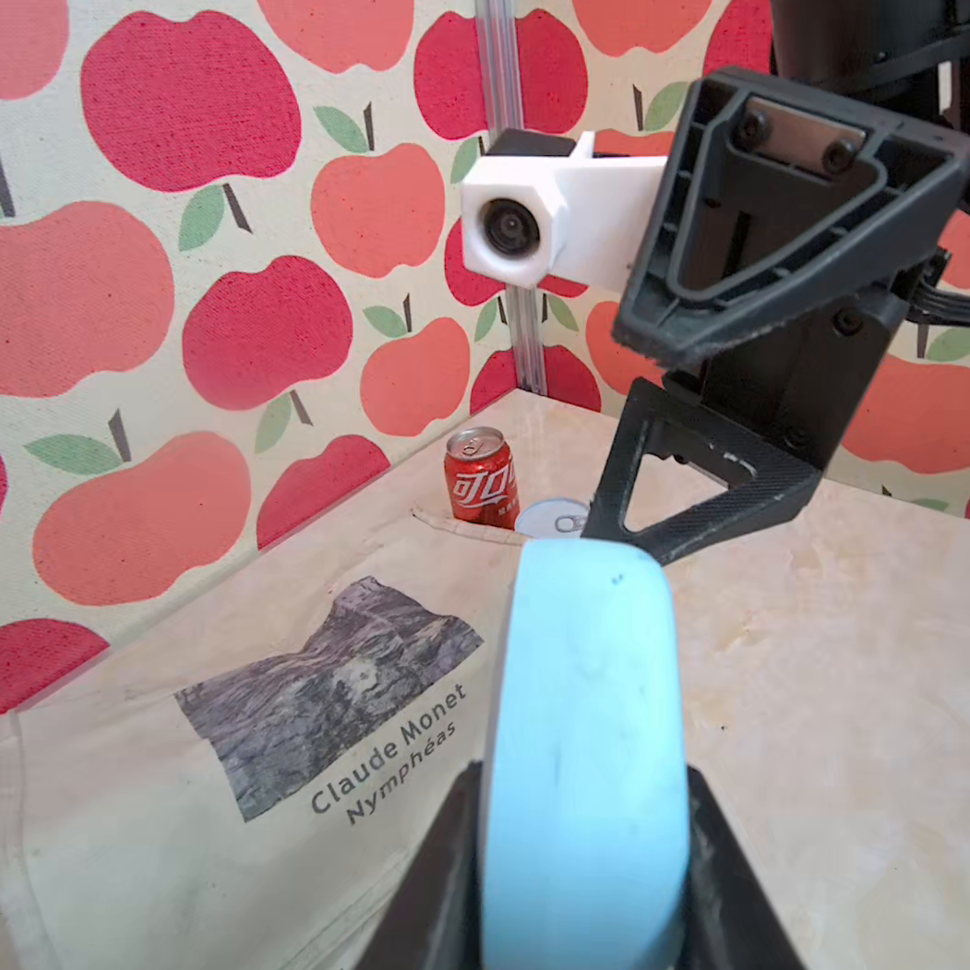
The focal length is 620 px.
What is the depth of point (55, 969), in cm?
28.4
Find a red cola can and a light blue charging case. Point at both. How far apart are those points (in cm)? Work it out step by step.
Red cola can: at (475, 463), depth ≈ 55.9 cm
Light blue charging case: at (586, 767), depth ≈ 7.7 cm
Gap in the image plane ≈ 9.6 cm
Depth gap = 55.9 - 7.7 = 48.2 cm
Total distance = √(gap in the image plane² + depth gap²) = √(9.6² + 48.2²) = 49.1 cm
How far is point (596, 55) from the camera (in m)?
0.73
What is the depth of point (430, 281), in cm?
82.2
